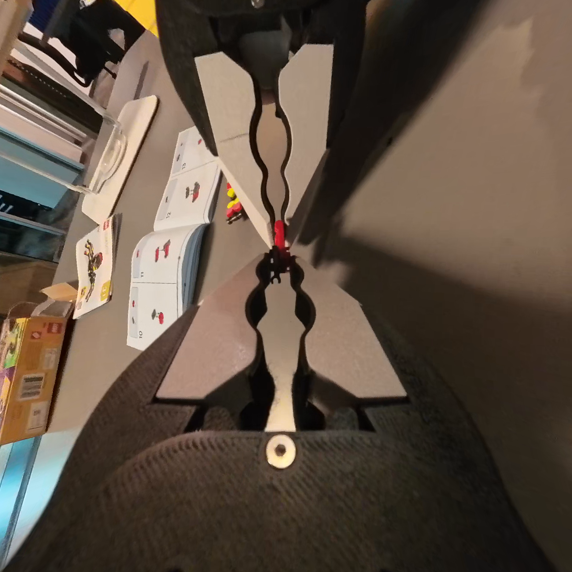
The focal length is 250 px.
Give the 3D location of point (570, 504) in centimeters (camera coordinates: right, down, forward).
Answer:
(9.9, 7.6, 8.8)

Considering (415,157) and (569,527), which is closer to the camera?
(569,527)

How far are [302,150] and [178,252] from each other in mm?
148

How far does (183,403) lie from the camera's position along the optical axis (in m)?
0.06

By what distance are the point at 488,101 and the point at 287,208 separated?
118 mm

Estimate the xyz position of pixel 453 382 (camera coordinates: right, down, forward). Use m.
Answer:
(0.076, 0.043, 0.113)

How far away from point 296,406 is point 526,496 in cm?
10.2

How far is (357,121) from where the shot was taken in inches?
6.75

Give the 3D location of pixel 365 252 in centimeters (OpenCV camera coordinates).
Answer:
(4.8, -2.0, 14.9)

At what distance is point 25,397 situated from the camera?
0.33 m

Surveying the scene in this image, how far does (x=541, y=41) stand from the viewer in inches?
4.79

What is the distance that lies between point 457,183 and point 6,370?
0.54 metres

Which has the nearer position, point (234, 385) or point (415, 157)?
point (234, 385)

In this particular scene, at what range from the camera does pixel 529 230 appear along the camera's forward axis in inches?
4.30

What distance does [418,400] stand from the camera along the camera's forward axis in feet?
0.21

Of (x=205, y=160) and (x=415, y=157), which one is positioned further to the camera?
(x=205, y=160)

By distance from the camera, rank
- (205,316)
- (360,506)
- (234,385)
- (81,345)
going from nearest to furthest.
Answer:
(360,506) → (234,385) → (205,316) → (81,345)

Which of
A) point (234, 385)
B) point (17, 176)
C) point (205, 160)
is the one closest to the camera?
point (234, 385)

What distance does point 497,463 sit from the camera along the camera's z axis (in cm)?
10.0

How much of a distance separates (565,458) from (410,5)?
0.876ft

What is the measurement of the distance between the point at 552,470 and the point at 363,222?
0.13 metres

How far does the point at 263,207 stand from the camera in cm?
14.1

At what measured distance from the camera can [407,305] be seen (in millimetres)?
130
